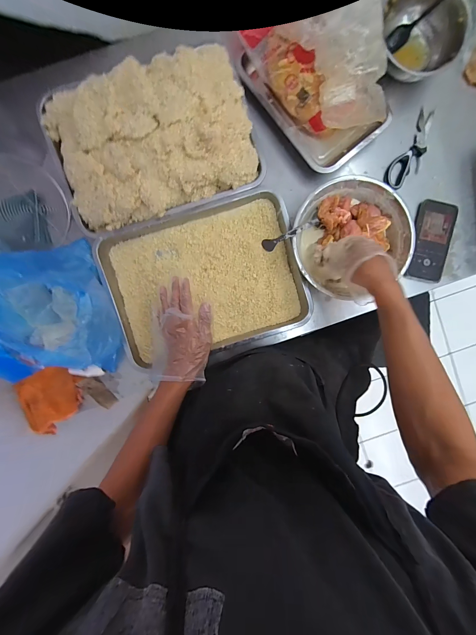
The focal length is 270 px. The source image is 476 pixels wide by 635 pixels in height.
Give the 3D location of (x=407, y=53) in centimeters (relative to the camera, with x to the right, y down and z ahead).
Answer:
(37.4, -58.2, 59.7)

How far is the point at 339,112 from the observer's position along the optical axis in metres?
0.497

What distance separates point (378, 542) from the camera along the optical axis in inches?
7.15

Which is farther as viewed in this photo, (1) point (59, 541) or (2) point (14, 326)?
(2) point (14, 326)

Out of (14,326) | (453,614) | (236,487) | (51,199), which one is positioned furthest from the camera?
(51,199)

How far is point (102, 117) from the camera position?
46.5 cm

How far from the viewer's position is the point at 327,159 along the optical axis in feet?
1.900

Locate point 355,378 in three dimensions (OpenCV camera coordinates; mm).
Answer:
(245, 126, 564)

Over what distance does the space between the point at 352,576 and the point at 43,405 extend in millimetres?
618

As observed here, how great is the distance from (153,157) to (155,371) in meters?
0.373

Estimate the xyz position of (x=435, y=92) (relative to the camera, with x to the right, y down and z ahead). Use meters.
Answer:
(0.418, -0.478, 0.573)

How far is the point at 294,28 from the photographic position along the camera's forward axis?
453 millimetres

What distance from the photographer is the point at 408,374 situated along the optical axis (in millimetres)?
376

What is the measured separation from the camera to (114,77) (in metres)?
0.457

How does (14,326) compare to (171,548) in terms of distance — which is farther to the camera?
(14,326)

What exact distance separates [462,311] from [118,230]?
1630 millimetres

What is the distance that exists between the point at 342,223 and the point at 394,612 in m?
0.540

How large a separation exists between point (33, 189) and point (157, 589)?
25.67 inches

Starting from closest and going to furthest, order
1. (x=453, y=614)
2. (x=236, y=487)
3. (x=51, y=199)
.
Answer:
(x=453, y=614)
(x=236, y=487)
(x=51, y=199)

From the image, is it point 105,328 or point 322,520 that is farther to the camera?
point 105,328

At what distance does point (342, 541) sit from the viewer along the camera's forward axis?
18.0 cm

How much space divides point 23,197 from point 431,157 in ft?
2.753

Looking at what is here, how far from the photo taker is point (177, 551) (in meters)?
0.178
